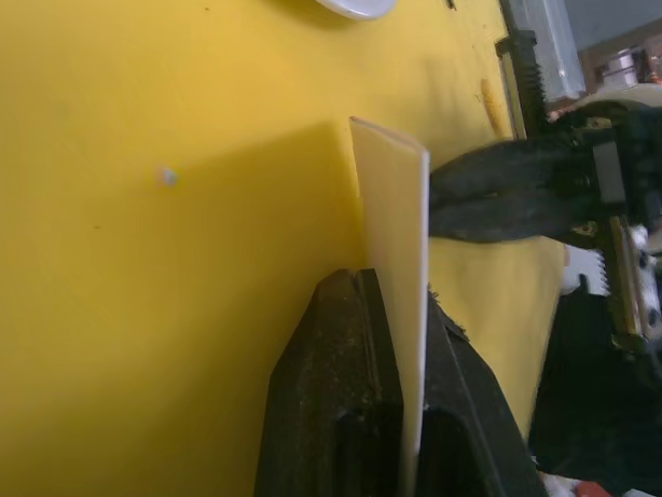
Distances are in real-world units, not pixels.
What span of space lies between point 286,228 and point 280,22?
0.168ft

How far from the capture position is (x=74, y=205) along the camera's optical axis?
60 mm

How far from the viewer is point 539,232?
0.466ft

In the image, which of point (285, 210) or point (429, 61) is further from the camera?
point (429, 61)

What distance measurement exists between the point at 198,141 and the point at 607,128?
129 mm

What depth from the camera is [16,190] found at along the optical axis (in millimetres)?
55

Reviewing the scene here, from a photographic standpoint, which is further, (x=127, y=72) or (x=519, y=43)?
(x=519, y=43)

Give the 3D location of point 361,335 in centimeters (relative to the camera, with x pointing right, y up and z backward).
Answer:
(0.5, -1.4, -6.8)

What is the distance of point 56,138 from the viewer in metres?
0.059

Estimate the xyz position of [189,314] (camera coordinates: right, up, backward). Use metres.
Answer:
(-0.023, -0.011, -0.070)

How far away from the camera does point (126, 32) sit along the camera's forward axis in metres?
0.070

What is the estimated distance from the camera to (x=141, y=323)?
6.4 centimetres

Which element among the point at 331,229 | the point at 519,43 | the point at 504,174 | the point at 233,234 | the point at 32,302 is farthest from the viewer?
the point at 519,43

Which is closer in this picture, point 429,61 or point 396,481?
point 396,481

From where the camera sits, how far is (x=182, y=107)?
0.076m

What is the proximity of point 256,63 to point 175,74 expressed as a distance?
0.022 m

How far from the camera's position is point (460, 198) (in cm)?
12.4

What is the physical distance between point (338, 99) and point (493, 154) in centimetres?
5.1

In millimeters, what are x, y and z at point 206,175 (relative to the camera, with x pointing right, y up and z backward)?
(-23, 13, -77)

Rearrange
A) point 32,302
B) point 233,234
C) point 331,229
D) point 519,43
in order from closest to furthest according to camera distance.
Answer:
point 32,302, point 233,234, point 331,229, point 519,43

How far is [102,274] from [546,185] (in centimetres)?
13.0

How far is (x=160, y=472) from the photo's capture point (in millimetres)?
63

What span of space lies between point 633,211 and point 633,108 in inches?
1.49
